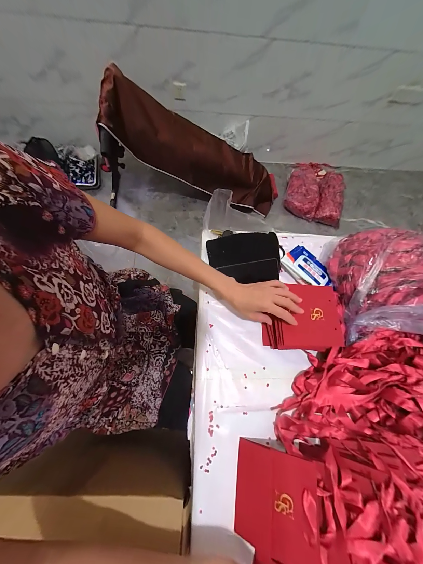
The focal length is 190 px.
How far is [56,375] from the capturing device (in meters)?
0.226

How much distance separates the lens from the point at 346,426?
1.297 ft

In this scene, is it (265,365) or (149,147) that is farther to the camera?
(149,147)

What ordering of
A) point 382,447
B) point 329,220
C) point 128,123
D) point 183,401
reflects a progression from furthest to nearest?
point 329,220, point 128,123, point 183,401, point 382,447

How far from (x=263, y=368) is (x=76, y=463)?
47.9 centimetres

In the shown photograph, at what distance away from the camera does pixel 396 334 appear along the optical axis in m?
0.451

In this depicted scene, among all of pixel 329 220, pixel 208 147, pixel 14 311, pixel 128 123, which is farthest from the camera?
pixel 329 220

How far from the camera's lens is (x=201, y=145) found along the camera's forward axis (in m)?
1.290

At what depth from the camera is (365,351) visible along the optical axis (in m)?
0.418

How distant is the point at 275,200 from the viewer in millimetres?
1571

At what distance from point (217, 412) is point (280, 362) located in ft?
0.588

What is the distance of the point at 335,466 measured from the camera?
0.329 m

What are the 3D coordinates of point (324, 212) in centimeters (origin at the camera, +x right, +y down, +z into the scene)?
(86.5, -53.1, 147.0)

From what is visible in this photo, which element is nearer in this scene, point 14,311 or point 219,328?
point 14,311

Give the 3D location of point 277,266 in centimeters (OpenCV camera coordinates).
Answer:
(17.6, -4.0, 51.2)

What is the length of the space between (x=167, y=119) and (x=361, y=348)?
58.65 inches

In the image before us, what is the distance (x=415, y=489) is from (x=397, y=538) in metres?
0.084

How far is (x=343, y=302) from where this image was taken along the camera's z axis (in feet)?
1.584

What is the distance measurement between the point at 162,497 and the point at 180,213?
1.520 meters

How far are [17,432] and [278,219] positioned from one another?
1829 mm

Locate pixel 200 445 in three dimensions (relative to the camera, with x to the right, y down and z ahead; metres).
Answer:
(-0.022, 0.329, 0.388)

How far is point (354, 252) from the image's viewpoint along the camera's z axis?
47.9 centimetres

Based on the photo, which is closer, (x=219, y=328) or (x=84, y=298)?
(x=84, y=298)
